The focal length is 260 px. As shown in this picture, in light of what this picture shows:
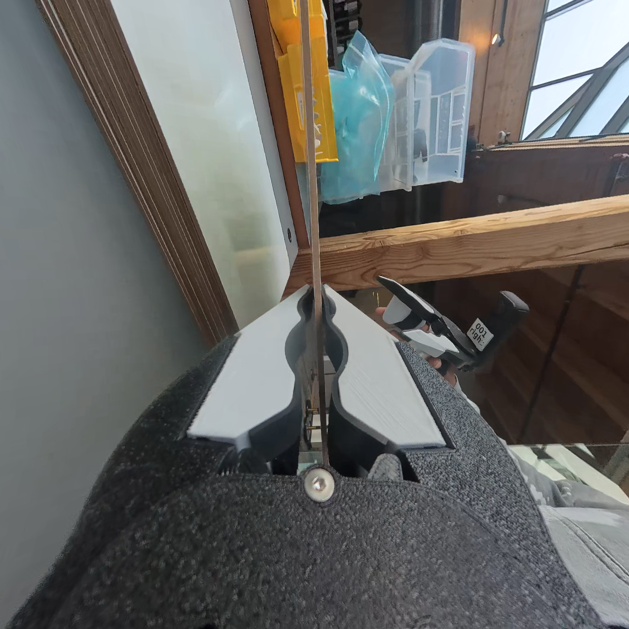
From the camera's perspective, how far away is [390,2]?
4912 millimetres

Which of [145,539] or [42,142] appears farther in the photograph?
[42,142]

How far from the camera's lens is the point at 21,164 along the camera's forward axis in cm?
11.6

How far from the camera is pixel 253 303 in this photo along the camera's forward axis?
262 millimetres

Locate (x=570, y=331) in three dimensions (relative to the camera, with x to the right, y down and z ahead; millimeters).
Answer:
(3096, 204, 3191)

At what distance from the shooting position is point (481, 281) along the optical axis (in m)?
4.826

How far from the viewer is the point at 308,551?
43mm

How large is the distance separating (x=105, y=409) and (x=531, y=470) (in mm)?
591

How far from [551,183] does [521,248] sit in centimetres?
311.0

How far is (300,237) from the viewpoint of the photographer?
28.32 inches

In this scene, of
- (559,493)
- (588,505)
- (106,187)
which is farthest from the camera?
(559,493)

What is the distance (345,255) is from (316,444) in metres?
0.765

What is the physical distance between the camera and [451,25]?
164.96 inches

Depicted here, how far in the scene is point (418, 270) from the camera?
99.7cm

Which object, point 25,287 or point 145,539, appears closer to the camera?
point 145,539

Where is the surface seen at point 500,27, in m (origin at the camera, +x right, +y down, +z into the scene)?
(2.782, -4.310, 3.956)

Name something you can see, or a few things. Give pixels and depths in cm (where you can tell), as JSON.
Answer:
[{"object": "wooden beam", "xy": [476, 245], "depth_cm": 93.6}, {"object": "blue plastic bag", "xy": [357, 119], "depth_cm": 78.8}, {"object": "yellow bin", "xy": [321, 112], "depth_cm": 78.9}, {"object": "clear plastic box", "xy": [432, 119]}]

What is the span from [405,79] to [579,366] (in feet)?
12.279
